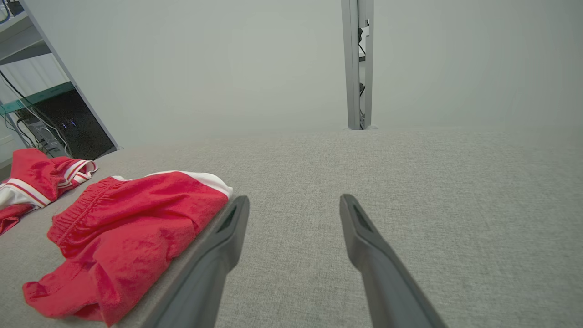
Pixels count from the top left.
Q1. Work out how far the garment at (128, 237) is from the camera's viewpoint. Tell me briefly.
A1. The garment at (128, 237) is at a depth of 18.3 centimeters.

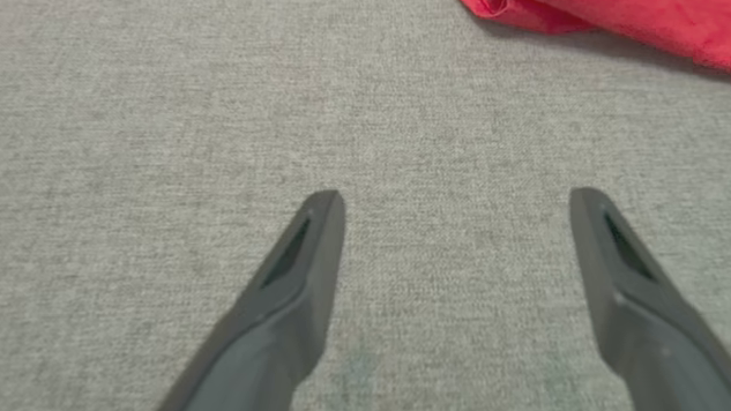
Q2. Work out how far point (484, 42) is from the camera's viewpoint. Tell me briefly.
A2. Point (484, 42) is at a depth of 20.1 centimeters.

